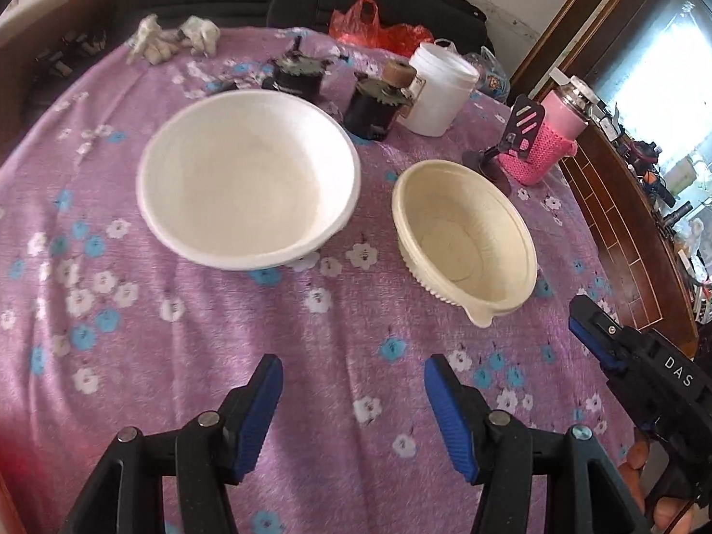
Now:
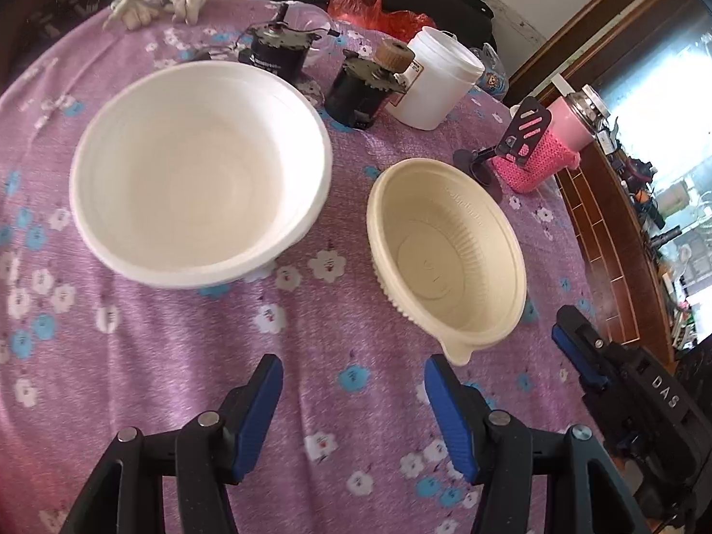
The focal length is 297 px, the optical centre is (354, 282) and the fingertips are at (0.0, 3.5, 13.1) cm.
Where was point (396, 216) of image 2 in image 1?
[417, 212]
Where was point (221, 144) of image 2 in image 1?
[261, 160]
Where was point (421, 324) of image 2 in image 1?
[448, 300]
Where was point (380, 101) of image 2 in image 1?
[391, 114]
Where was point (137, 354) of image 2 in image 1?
[201, 336]
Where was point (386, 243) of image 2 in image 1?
[412, 233]
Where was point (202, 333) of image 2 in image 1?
[261, 315]
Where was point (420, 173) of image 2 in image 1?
[433, 173]
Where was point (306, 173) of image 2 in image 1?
[338, 179]
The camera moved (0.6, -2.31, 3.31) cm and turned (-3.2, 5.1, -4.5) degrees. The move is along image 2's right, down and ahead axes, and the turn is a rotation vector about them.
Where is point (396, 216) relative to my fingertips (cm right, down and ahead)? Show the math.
Match in image 1: (417, 212)
Lens distortion: too large to triangulate
Estimated depth ≈ 23.1 cm
Right of the camera = (x − centre x) × depth / focal length = (396 − 354) × 23.1 / 297 = 3.3 cm
Down from the camera = (y − centre y) × depth / focal length = (216 − 282) × 23.1 / 297 = -5.1 cm
From the fingertips = (right, down, depth) − fingertips = (3.3, -5.1, 23.1) − (0.0, 3.5, 13.1) = (3.3, -8.6, 10.0) cm
Between the fingers? no
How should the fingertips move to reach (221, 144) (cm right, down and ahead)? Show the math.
Match in image 1: (261, 160)
Lens distortion: too large to triangulate
Estimated depth ≈ 18.2 cm
Right of the camera ≈ -9.6 cm
Down from the camera ≈ -9.9 cm
From the fingertips = (right, down, depth) − fingertips = (-9.6, -9.9, 18.2) − (0.0, 3.5, 13.1) = (-9.6, -13.4, 5.1) cm
Between the fingers? no
